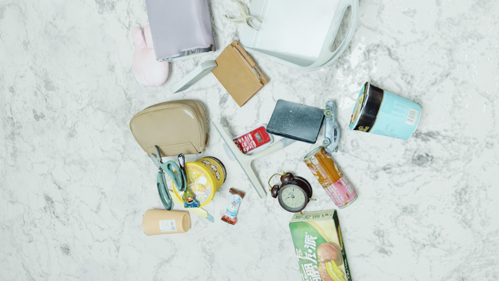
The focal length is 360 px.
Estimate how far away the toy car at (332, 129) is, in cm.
82.0
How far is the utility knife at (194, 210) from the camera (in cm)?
103.4
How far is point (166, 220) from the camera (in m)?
1.003
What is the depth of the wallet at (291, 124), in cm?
83.3
